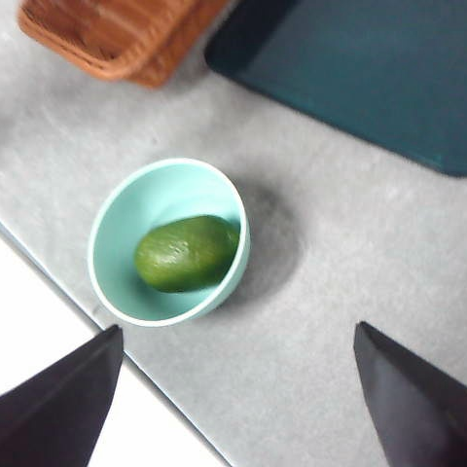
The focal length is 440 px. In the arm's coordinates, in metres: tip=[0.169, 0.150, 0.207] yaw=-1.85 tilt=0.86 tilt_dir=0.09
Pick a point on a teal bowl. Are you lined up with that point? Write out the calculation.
Teal bowl: pixel (168, 190)
Where the gripper would land if lowered vertically: (348, 387)
Offset right in the image ≈ -0.119 m
Offset up in the image ≈ 0.147 m
Image right, in the arm's axes = (cos(yaw), sin(yaw)) = (cos(-1.85), sin(-1.85)) = (-0.276, -0.961)
Image up, in the arm's axes = (-sin(yaw), cos(yaw)) = (0.961, -0.276)
Move = offset right * image right + offset up * image up = -0.119 * (-0.276, -0.961) + 0.147 * (0.961, -0.276) = (0.174, 0.074) m
Goal = tip + move = (0.169, 0.150) + (0.174, 0.074) = (0.343, 0.224) m
Distance to move = sqrt(0.174^2 + 0.074^2) = 0.189 m
Lined up (within 0.02 m)? 0.189 >= 0.02, so no
